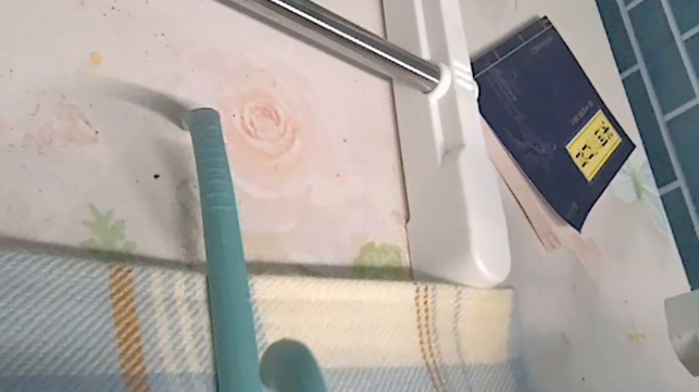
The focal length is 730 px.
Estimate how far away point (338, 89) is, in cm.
41.2
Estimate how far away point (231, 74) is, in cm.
36.1
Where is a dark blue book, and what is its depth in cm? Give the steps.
Pixel: (548, 116)
Edge pixels: (498, 42), (601, 193)
Apparent span = √((601 − 498)² + (193 − 42)²) = 183 px
Actual span ≈ 13.3 cm
Distance from the camera = focal length × actual span ÷ apparent span = 730 × 13.3 ÷ 183 = 53.1 cm
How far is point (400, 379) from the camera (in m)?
0.332
